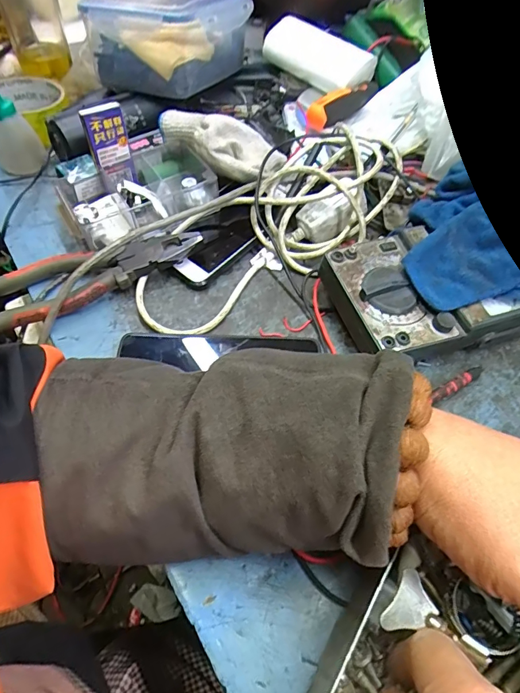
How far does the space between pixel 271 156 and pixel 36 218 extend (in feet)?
0.800

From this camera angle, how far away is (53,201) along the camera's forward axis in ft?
1.486

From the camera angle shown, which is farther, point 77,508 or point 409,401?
point 77,508

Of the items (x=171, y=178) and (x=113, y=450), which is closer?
(x=113, y=450)

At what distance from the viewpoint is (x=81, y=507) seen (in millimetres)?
218

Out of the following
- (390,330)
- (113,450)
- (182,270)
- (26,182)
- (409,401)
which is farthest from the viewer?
(26,182)

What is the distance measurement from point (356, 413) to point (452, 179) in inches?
12.35

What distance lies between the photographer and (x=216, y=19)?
0.464 meters

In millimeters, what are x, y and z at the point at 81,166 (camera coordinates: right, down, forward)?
(-182, -183, 443)

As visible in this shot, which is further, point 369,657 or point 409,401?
point 369,657

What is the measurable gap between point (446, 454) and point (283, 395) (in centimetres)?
7.6

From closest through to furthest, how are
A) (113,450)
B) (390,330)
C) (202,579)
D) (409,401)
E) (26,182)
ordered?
1. (409,401)
2. (113,450)
3. (202,579)
4. (390,330)
5. (26,182)

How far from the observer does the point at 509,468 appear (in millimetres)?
186

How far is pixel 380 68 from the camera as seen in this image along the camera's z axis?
1.839ft

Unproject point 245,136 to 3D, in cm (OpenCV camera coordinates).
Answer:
(-1.4, -20.8, 43.2)

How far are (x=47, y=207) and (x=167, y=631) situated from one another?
0.463 m

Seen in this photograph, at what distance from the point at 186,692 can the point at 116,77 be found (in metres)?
0.614

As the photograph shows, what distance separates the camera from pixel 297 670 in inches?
9.70

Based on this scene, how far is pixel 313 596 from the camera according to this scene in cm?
26.8

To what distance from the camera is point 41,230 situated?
425mm

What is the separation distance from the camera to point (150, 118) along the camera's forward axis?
1.560 feet

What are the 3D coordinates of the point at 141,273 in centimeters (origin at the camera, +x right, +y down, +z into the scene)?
(-10.5, -6.4, 38.5)

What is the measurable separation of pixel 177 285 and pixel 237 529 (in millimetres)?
246
